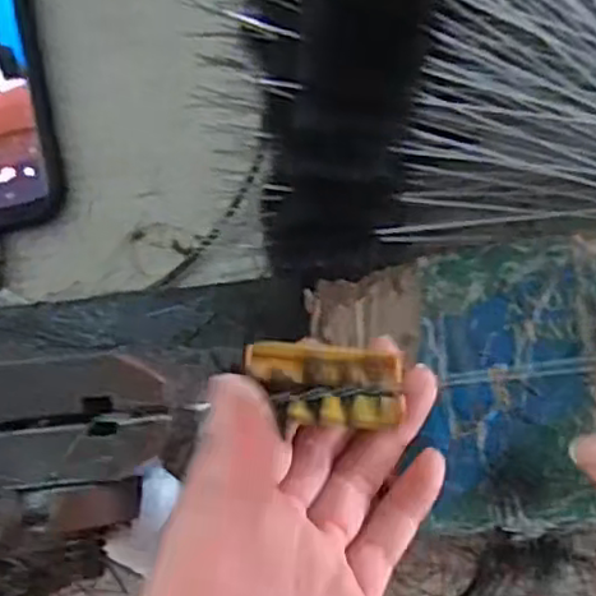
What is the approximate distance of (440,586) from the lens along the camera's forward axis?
13.03 inches

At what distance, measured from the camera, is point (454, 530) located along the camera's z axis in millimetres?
290

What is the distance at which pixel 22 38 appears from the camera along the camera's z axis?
38.2 cm

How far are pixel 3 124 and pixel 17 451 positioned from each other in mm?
214

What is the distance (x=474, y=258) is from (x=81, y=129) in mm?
186

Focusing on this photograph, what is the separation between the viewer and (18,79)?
38.1 centimetres

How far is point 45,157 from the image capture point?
373mm

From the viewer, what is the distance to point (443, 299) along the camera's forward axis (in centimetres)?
30.5

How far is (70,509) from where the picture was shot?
0.652 ft

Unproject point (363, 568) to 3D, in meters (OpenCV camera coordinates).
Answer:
(0.021, 0.087, 0.239)

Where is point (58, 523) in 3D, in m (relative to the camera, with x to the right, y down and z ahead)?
(-0.062, 0.059, 0.198)

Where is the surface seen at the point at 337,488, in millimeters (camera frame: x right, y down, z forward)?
(13, 62, 246)

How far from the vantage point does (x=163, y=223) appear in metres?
0.371

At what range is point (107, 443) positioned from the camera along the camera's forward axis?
0.661 feet
